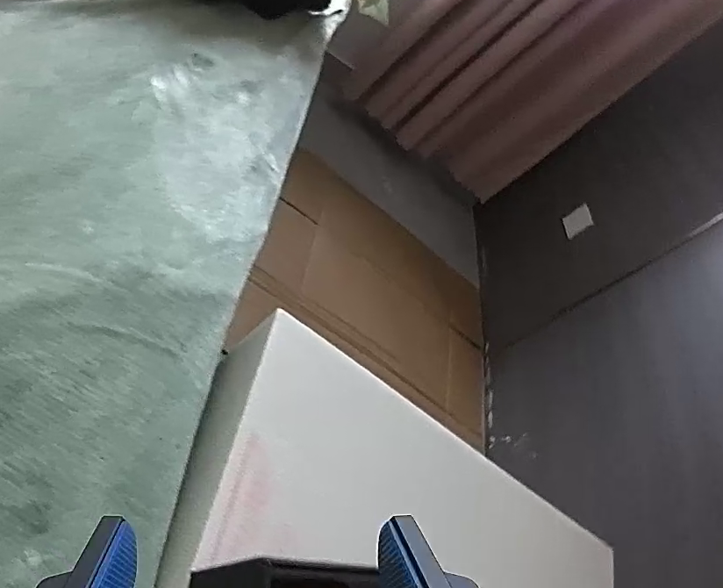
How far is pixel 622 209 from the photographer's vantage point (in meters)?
1.265

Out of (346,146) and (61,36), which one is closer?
(61,36)

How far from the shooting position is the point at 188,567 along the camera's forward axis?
201 mm

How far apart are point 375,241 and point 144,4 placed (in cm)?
94.1

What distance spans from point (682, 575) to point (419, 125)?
1322 millimetres

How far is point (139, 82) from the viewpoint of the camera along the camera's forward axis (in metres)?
0.354

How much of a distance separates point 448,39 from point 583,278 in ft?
2.359

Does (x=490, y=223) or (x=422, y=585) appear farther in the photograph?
(x=490, y=223)

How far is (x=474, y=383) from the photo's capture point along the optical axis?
129.3cm

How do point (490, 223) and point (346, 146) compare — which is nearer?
point (346, 146)

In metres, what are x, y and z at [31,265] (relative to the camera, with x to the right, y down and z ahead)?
(-0.152, -0.019, 0.220)

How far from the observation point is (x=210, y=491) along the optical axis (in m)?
0.232

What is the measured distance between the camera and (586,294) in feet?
3.987

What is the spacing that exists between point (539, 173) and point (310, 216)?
85.4 cm

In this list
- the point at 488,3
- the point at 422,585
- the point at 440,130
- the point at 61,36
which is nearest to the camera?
the point at 422,585

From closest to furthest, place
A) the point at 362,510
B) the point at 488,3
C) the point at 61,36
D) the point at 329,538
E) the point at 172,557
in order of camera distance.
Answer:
1. the point at 172,557
2. the point at 329,538
3. the point at 362,510
4. the point at 61,36
5. the point at 488,3

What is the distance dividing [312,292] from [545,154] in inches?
38.88

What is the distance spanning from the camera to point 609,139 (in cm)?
144.3

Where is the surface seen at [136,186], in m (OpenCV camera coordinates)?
(-0.130, -0.067, 0.297)

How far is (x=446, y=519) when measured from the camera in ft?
1.089

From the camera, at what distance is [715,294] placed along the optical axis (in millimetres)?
918

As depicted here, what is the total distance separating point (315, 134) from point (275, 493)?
127.7 centimetres

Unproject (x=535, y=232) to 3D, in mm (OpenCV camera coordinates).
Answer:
(507, -189, 1511)
